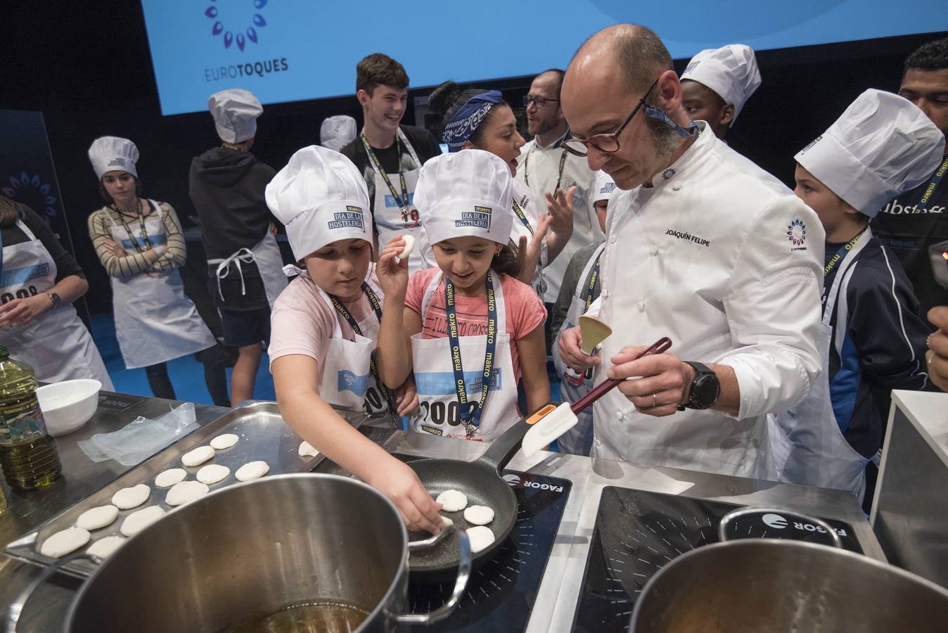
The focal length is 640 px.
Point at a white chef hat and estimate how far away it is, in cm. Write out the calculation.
Location: (319, 200)
Edge pixels: (291, 156), (345, 239)
Size in the image = √((345 − 291)² + (239 − 156)²) = 99 px
Physical size ≈ 17.3 cm
Depth = focal length × physical size / size in the image = 640 × 17.3 / 99 = 111.8 cm
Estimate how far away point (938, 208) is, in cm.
166.5
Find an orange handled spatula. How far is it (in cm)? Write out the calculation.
Location: (568, 412)
Edge pixels: (520, 446), (669, 338)
Size in the image = √((669 − 520)² + (446 − 338)²) = 184 px
Physical size ≈ 25.0 cm
Depth = focal length × physical size / size in the image = 640 × 25.0 / 184 = 87.0 cm
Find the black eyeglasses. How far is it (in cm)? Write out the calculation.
Location: (604, 138)
Edge pixels: (574, 155), (657, 82)
Size in the image = √((657 − 574)² + (155 − 82)²) = 111 px
Physical size ≈ 16.2 cm
Depth = focal length × physical size / size in the image = 640 × 16.2 / 111 = 93.4 cm
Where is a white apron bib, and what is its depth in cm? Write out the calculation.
Location: (816, 420)
Edge pixels: (811, 485), (868, 228)
Size in the image = √((868 − 811)² + (485 − 228)²) = 263 px
Physical size ≈ 55.8 cm
Depth = focal length × physical size / size in the image = 640 × 55.8 / 263 = 135.8 cm
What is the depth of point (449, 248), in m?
1.26
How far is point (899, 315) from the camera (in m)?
1.23
